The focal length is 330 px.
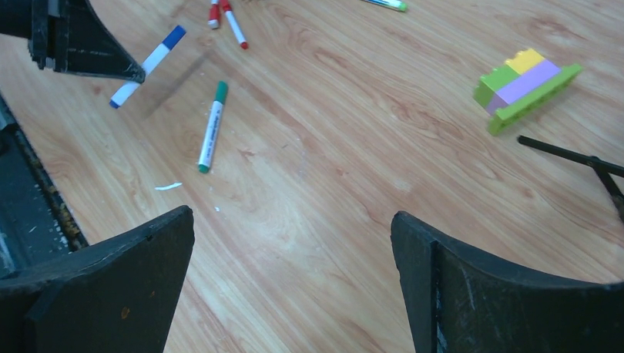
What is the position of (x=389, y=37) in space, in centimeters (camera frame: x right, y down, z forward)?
(9.7, -17.4, 41.4)

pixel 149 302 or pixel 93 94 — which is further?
pixel 93 94

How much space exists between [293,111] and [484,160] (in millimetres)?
216

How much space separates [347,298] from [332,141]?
0.546 feet

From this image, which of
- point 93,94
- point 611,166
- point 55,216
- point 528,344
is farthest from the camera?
point 93,94

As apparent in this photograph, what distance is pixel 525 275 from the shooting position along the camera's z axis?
76 mm

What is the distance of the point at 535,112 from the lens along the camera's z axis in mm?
348

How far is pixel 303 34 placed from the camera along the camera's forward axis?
0.438 m

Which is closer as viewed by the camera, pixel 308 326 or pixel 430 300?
pixel 430 300

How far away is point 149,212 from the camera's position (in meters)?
0.377

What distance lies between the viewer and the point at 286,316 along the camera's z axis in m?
0.313

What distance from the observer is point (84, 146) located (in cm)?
42.9

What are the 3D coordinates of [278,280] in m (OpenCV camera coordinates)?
(-0.033, 0.103, 0.326)

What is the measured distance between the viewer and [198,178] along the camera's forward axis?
383mm

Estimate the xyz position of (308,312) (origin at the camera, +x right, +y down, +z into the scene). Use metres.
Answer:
(-0.003, 0.128, 0.311)

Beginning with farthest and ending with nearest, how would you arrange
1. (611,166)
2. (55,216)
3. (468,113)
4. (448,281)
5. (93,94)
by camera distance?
(93,94)
(55,216)
(468,113)
(611,166)
(448,281)

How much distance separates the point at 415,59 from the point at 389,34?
0.051 metres

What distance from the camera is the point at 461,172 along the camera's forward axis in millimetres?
337

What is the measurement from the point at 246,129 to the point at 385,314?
0.253m

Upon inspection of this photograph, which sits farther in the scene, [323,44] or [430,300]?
[323,44]

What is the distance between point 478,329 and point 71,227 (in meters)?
0.456

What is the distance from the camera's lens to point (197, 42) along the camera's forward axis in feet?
1.525

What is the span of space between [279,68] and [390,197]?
0.219 metres
